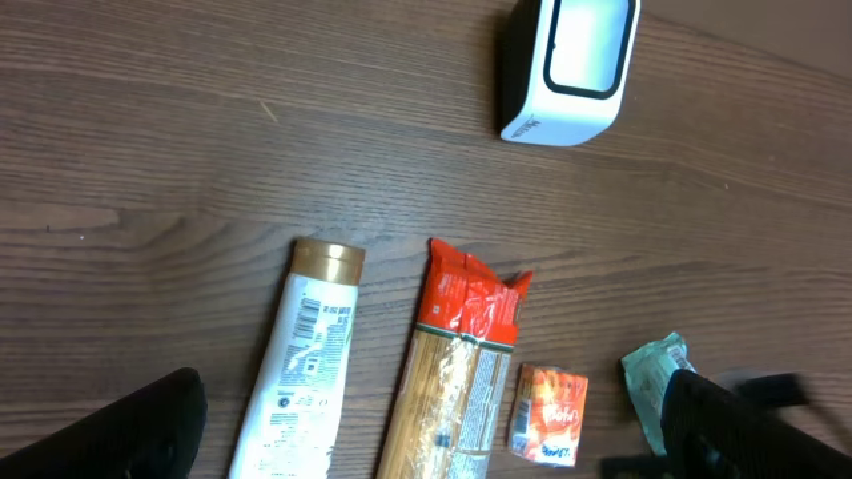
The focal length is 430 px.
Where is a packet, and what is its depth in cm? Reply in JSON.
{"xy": [546, 425], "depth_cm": 35.0}
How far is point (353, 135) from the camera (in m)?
0.34
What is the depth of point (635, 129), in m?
0.44
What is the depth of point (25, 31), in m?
0.27
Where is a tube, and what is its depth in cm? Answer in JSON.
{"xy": [288, 433], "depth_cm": 28.5}
